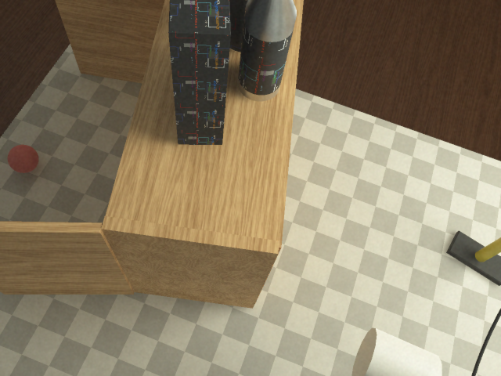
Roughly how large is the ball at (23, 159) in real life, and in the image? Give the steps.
Physical size ≈ 5.4 cm
Edges: (23, 145), (23, 172)
Size in pixels = 172 − 145 = 27 px
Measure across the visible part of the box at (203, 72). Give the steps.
Physical size ≈ 6.0 cm
Edges: (172, 72), (227, 72)
Size in pixels = 227 − 172 = 55 px
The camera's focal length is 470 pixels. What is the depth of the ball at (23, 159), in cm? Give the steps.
Distance = focal length × physical size / size in pixels = 470 × 5.4 / 27 = 94.0 cm
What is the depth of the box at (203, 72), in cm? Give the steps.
Distance = focal length × physical size / size in pixels = 470 × 6.0 / 55 = 51.3 cm
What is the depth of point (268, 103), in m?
0.692
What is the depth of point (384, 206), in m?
1.002
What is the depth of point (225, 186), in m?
0.625
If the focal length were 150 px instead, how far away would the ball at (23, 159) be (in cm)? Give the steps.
Distance = focal length × physical size / size in pixels = 150 × 5.4 / 27 = 30.0 cm
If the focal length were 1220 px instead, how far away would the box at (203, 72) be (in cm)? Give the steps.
Distance = focal length × physical size / size in pixels = 1220 × 6.0 / 55 = 133.1 cm
